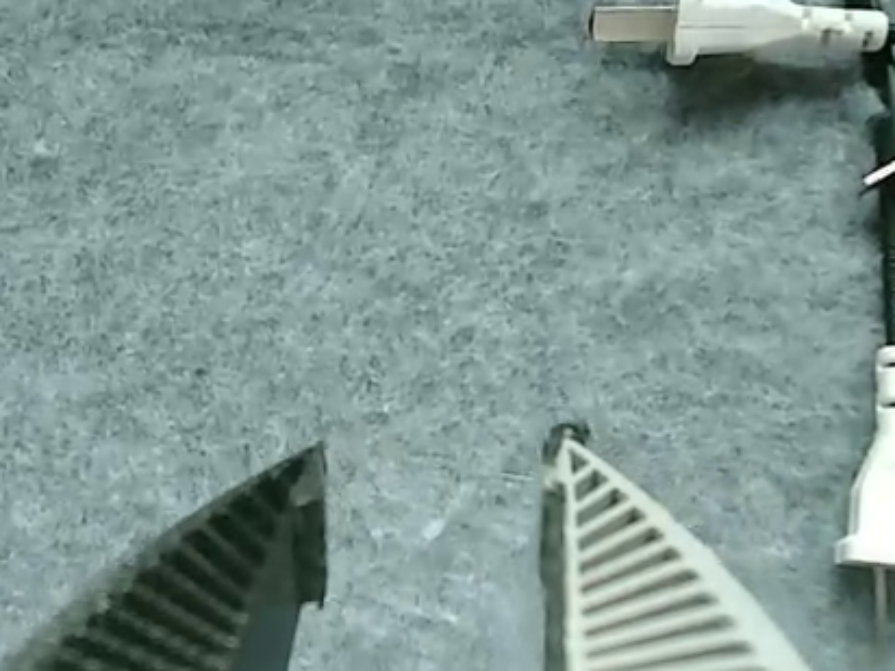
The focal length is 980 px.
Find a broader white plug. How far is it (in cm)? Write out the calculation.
Pixel: (709, 24)
Endpoints: (591, 23), (887, 23)
Size in the image = 887 - 591 = 296 px
Real size ≈ 5.2 cm
Distance from the camera = focal length · real size / size in the image = 980 · 5.2 / 296 = 17.2 cm
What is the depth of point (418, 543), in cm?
18.9
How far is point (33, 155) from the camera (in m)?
0.234
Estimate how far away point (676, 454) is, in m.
0.182
